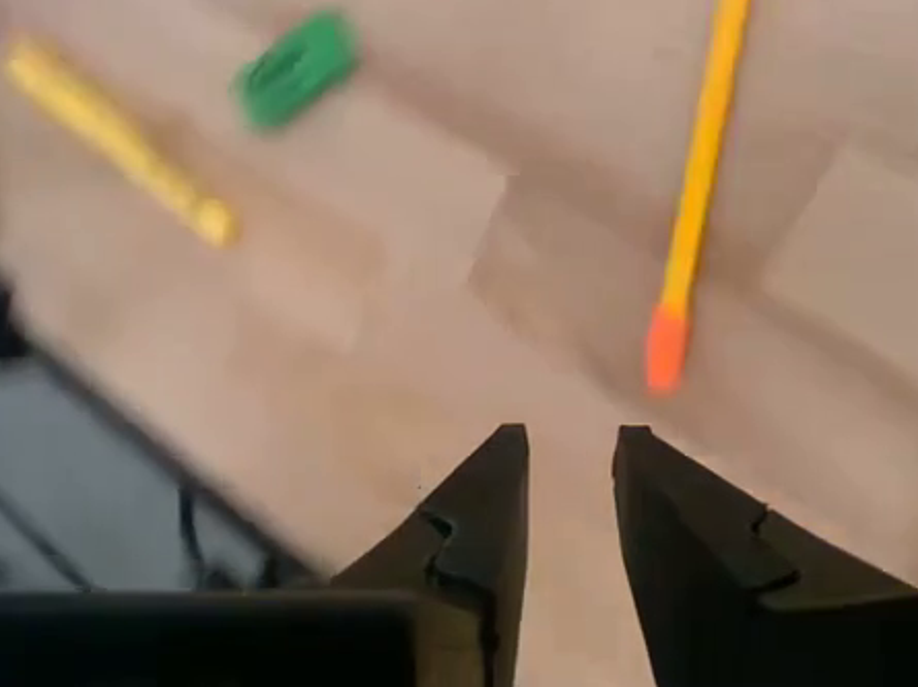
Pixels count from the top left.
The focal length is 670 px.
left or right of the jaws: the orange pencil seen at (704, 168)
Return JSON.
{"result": "right"}
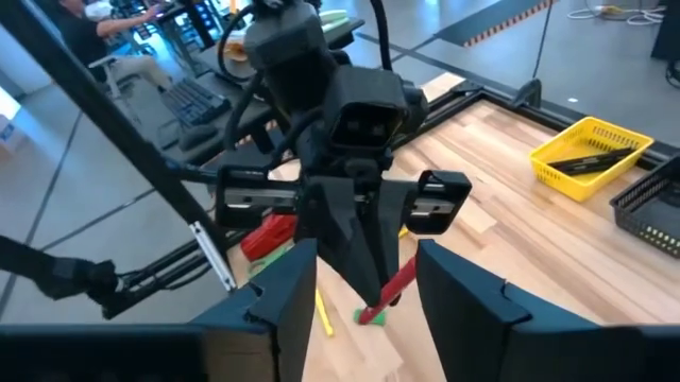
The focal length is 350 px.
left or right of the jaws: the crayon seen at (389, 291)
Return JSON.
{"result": "right"}
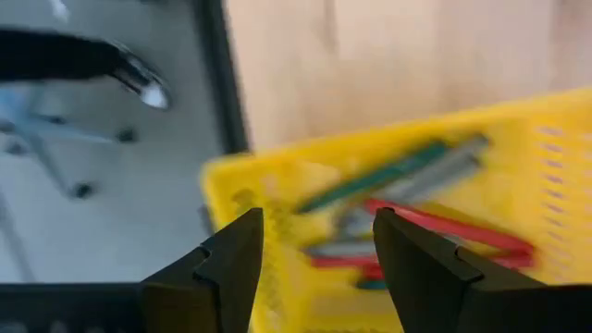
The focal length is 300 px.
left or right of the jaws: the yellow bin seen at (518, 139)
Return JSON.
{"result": "right"}
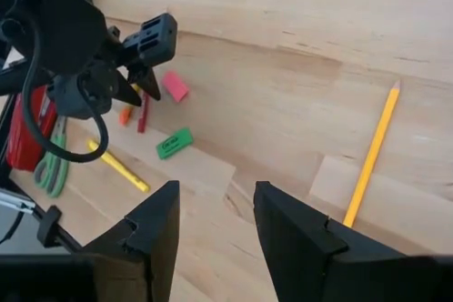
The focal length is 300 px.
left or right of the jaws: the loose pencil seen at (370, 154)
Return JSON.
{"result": "right"}
